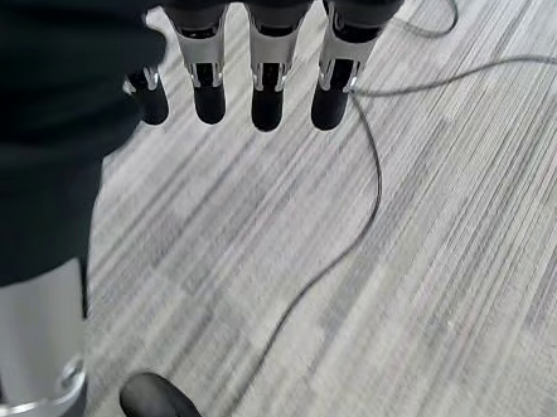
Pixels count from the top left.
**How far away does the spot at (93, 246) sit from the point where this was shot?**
Seen from the camera, the spot at (93, 246) lies at a depth of 0.613 metres.

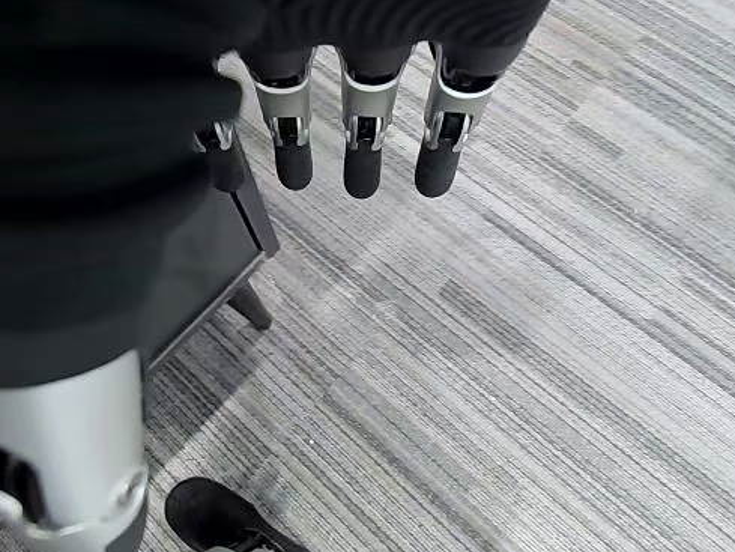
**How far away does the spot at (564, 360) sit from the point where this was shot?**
Seen from the camera, the spot at (564, 360) lies at a depth of 0.602 metres.

